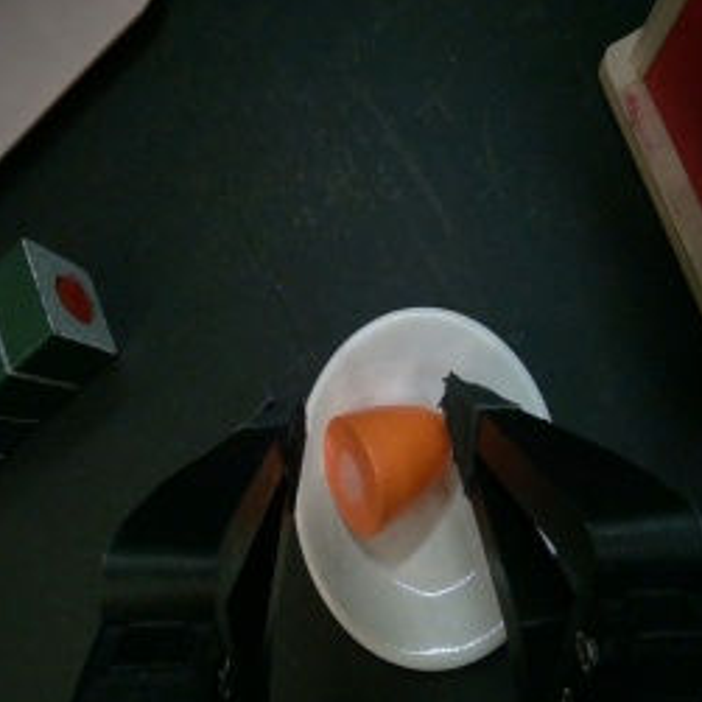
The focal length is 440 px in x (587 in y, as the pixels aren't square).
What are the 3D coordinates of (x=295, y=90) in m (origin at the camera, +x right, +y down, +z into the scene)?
(-0.026, -0.089, 0.200)

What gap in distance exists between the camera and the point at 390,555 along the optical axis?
0.519 feet

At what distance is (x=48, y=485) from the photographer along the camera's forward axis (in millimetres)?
191

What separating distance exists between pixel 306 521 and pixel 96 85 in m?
0.20

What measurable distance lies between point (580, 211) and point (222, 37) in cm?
17.4

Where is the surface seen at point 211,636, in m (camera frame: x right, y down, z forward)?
(-0.022, 0.034, 0.070)

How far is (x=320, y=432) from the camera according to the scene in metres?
0.16

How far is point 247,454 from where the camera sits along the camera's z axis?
100 millimetres

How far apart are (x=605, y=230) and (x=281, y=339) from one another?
0.13 meters

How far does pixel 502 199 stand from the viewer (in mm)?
176

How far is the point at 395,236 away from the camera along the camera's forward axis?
0.18 metres

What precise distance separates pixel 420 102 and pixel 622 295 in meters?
0.10

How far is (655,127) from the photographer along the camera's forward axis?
6.40 inches

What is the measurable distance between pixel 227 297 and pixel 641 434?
0.17 m

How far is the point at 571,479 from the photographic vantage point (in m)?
0.08

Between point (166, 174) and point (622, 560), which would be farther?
point (166, 174)

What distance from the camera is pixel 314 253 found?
186mm

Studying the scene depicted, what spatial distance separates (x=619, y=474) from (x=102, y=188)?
22.7cm

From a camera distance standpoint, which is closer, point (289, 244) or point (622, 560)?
point (622, 560)

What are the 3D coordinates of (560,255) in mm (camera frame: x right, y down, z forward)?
(81, -28, 168)
